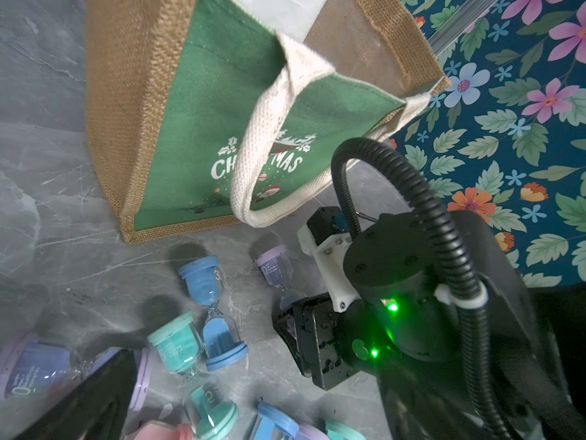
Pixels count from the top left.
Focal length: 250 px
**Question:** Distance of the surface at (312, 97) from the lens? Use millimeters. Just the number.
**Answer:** 144

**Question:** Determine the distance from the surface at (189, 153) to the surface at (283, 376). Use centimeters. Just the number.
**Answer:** 25.4

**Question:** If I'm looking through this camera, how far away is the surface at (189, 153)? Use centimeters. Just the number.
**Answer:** 17.0

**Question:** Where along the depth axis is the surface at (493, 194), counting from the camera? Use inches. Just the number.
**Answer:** 24.3

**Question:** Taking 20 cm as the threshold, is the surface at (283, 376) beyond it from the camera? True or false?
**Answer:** True

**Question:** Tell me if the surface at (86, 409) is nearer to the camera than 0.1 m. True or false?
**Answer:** True

